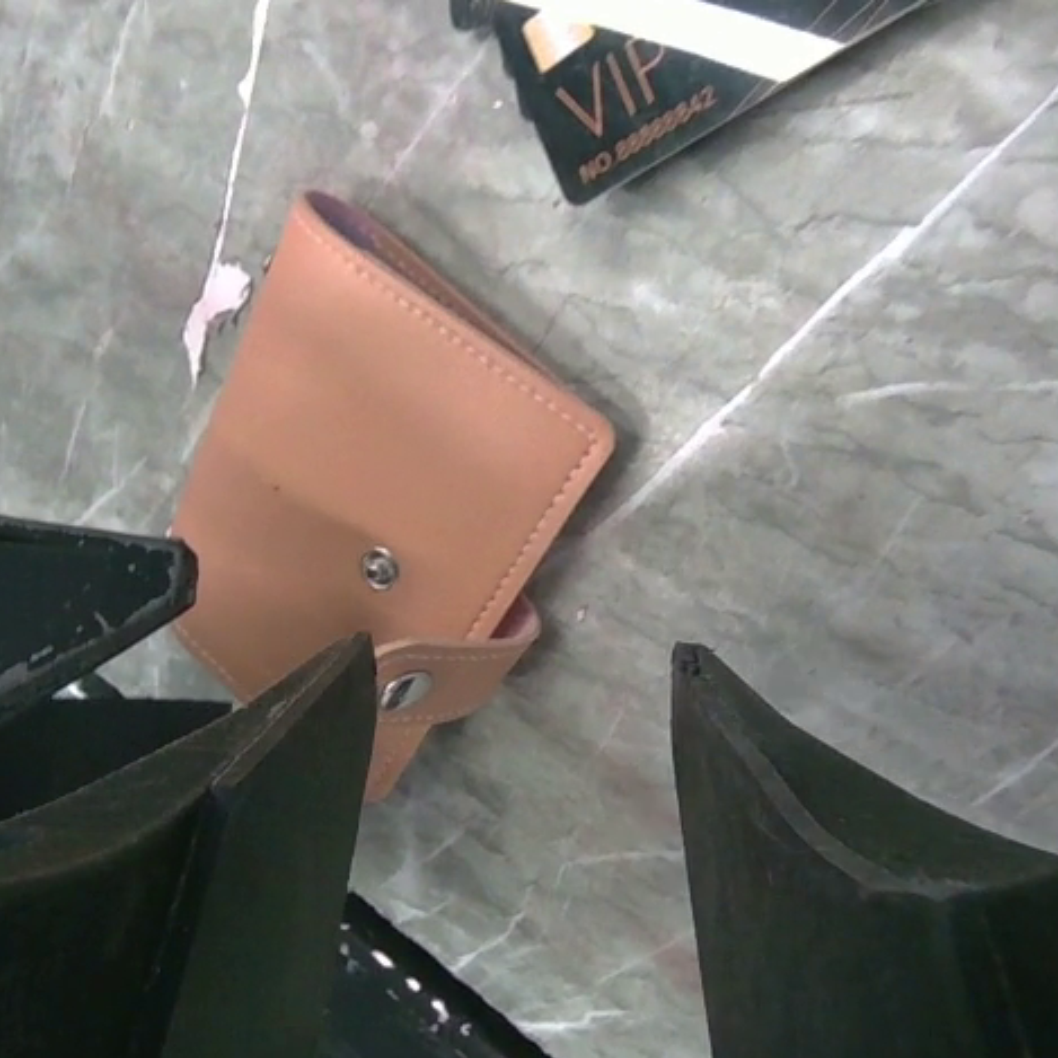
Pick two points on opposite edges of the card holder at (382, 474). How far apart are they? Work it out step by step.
Actual size ~ 8.2 cm
Edges: (222, 390), (536, 639)
Size in the image = sqrt((536 - 222)**2 + (639 - 390)**2) = 401 px
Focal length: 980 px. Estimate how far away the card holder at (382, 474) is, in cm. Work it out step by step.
Depth = focal length * actual size / size in the image = 980 * 8.2 / 401 = 20.0 cm
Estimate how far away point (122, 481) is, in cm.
25.6
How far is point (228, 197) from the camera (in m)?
0.213
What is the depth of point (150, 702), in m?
0.219
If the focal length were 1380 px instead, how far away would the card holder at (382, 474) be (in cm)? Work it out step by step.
Depth = focal length * actual size / size in the image = 1380 * 8.2 / 401 = 28.2 cm
